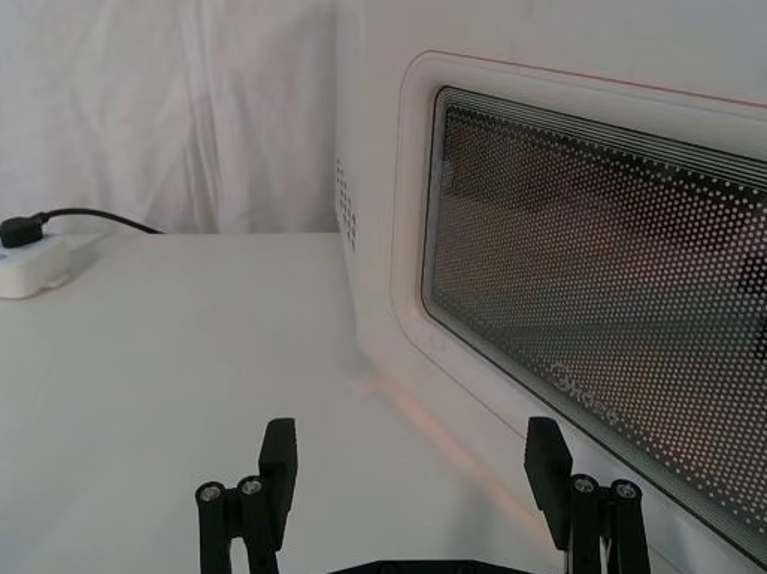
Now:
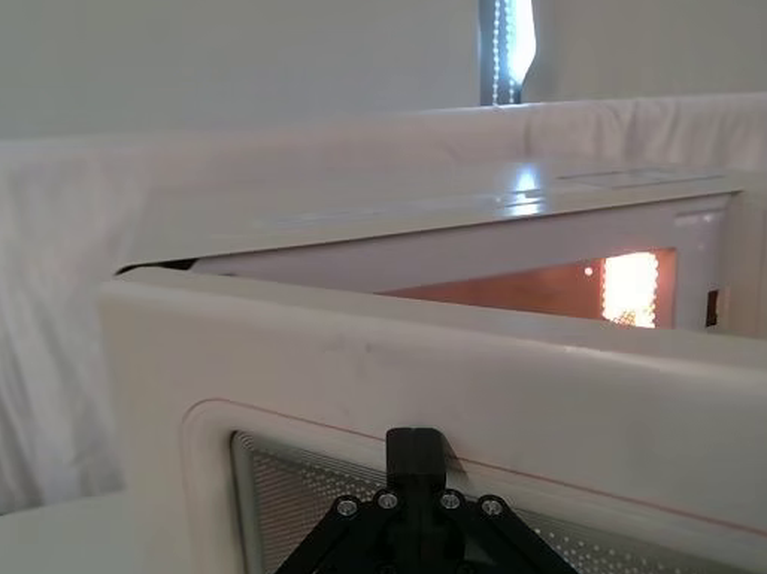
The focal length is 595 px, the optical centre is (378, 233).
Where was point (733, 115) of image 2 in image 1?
out of view
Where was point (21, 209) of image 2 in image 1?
out of view
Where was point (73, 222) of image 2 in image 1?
[271, 2]
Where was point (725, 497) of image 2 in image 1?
out of view
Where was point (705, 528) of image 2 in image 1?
out of view
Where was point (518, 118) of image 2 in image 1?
out of view
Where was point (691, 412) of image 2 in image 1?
out of view
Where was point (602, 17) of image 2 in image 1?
out of view
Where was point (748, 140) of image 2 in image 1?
out of view
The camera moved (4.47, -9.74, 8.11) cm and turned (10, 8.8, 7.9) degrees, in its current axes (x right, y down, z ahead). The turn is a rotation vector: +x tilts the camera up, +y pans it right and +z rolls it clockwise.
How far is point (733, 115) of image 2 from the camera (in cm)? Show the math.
Match in image 1: out of view, so can't triangulate
Estimated depth ≈ 73.5 cm
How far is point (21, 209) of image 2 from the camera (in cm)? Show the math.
Match in image 1: out of view, so can't triangulate
Estimated depth ≈ 51.0 cm
